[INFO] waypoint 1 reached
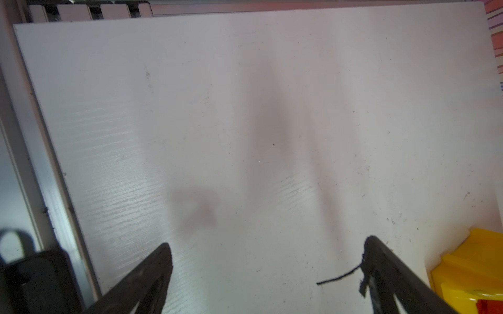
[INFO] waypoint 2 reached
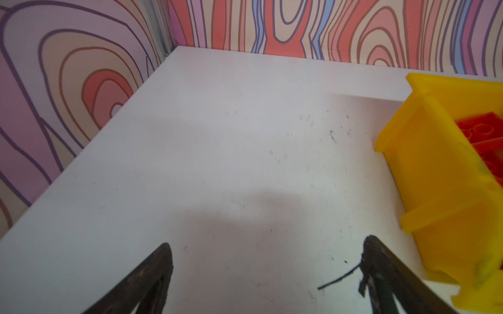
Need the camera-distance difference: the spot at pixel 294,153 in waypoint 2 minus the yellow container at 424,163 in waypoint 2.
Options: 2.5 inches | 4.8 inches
2.5 inches
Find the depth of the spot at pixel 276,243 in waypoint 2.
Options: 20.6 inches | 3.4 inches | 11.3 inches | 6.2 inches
6.2 inches
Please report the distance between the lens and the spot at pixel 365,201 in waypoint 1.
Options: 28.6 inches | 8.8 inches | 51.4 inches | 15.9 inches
8.8 inches
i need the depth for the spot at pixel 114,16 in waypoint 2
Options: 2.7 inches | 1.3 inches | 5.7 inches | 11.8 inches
11.8 inches
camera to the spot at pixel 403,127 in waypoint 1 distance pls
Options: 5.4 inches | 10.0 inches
10.0 inches
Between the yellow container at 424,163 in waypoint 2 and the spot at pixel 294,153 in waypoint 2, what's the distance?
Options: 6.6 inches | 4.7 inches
4.7 inches
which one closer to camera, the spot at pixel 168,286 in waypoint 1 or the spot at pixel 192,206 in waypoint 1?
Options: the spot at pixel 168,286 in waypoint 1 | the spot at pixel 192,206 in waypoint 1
the spot at pixel 168,286 in waypoint 1
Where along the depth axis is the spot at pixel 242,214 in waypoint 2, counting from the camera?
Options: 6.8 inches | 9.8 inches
6.8 inches
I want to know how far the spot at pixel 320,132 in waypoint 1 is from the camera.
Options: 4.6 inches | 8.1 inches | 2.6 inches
8.1 inches
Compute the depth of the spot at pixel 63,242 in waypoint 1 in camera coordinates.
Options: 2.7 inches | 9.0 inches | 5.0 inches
5.0 inches
